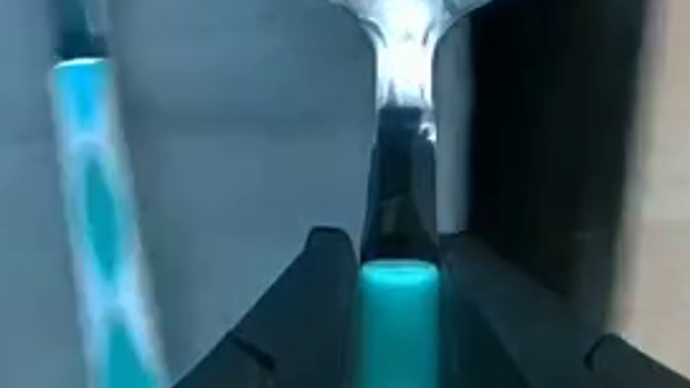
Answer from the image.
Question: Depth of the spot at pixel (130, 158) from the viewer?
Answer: 12.5 centimetres

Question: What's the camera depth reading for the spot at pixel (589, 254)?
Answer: 12.5 centimetres

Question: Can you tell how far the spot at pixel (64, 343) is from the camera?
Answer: 13.8 centimetres

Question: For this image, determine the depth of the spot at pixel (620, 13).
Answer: 11.3 centimetres

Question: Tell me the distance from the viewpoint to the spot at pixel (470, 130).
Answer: 12.4 centimetres

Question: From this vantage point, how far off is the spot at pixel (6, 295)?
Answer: 13.4 centimetres

